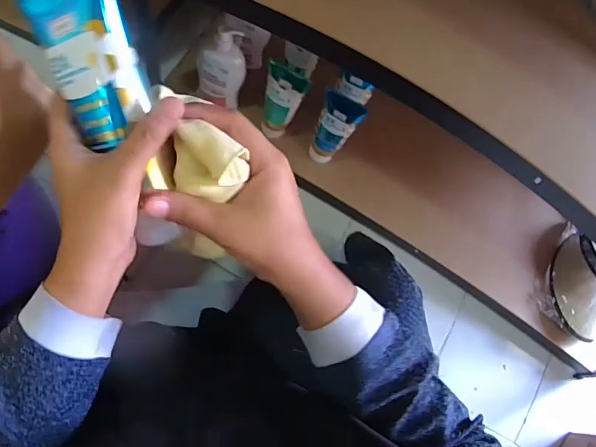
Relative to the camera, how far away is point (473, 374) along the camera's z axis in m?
0.905

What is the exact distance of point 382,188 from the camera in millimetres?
907

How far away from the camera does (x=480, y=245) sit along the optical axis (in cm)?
91.6

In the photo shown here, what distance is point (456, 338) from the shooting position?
911mm

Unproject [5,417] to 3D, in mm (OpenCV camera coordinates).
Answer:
(-182, 135, 242)

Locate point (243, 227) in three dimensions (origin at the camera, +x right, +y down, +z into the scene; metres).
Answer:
(-0.035, 0.002, 0.291)

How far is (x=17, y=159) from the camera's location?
0.304 meters

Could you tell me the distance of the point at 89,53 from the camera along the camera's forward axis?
0.237 m

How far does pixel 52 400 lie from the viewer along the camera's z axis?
0.262 m

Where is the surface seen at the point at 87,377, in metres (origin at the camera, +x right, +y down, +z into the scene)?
(-0.141, 0.112, 0.289)

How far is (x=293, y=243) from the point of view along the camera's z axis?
11.90 inches

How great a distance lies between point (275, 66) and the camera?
0.707 m
